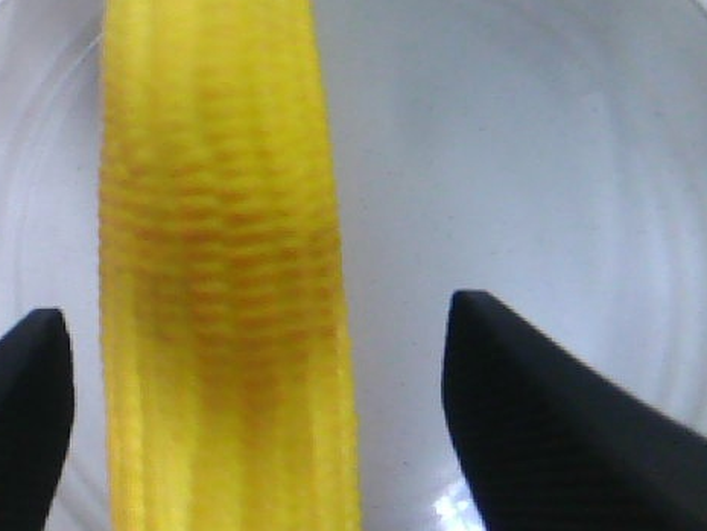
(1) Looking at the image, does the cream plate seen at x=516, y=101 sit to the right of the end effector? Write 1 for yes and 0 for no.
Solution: 1
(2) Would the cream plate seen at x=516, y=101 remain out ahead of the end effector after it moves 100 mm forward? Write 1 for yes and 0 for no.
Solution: 0
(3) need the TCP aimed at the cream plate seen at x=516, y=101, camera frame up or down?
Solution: up
